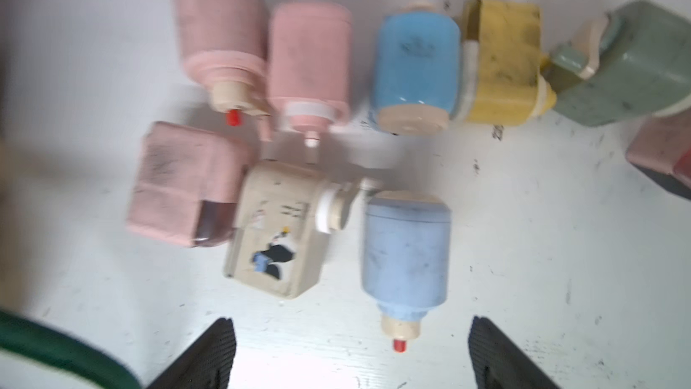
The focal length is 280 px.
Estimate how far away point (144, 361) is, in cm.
24.1
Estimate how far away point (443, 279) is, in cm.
17.0
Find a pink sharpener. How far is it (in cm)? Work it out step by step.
Location: (193, 166)
Opposite edges: (138, 174), (238, 199)
Size in pixels = sqrt((238 - 138)^2 + (199 - 174)^2) = 103 px
True size ≈ 7.0 cm
Depth = focal length * true size / size in pixels = 280 * 7.0 / 103 = 19.0 cm
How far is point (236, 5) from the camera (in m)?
0.17
